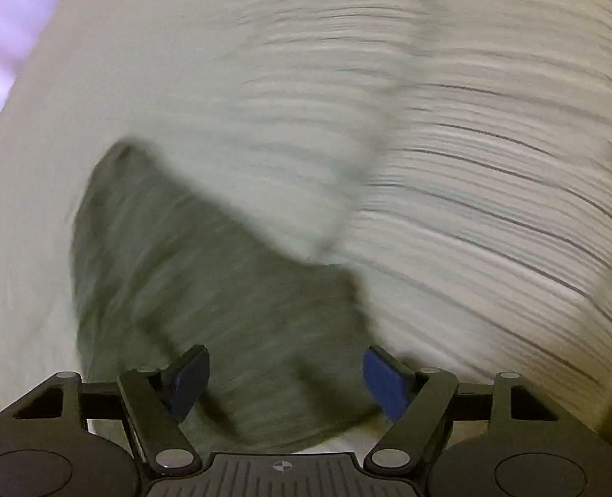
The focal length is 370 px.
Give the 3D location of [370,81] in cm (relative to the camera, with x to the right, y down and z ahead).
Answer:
(5.1, -13.0, 26.0)

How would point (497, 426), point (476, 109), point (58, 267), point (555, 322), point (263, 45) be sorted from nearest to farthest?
point (497, 426) → point (555, 322) → point (476, 109) → point (263, 45) → point (58, 267)

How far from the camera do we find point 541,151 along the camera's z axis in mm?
185

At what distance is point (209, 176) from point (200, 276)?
0.295 ft

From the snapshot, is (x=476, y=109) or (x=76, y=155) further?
(x=76, y=155)

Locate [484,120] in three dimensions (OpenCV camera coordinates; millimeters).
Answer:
(119, -85, 211)

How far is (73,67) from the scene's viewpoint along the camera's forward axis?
1.836ft

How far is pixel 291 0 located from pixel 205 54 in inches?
4.53

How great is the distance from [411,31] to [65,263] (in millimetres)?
481

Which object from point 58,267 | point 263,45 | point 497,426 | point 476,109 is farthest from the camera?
point 58,267

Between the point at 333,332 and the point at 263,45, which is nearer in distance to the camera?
the point at 333,332

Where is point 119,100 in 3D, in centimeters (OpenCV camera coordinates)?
(-25.6, -20.9, 43.1)

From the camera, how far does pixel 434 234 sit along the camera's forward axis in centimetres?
21.3

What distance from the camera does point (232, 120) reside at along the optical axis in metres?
0.318

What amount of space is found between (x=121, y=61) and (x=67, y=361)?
1.453ft

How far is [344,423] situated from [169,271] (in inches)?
7.58

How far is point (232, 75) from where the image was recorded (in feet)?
1.096

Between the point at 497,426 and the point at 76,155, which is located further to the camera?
the point at 76,155

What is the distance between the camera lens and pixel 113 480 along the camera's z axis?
0.045 meters

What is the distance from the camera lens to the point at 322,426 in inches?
8.56

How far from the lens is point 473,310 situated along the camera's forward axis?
0.191 metres

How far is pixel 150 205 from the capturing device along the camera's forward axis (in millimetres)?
336

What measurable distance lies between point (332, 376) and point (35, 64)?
1124 mm
